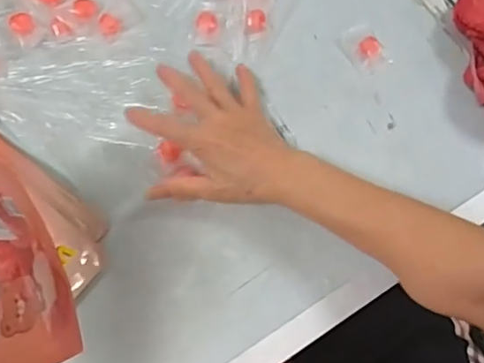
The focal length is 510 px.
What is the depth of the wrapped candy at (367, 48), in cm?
52.8
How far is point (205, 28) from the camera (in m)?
0.528
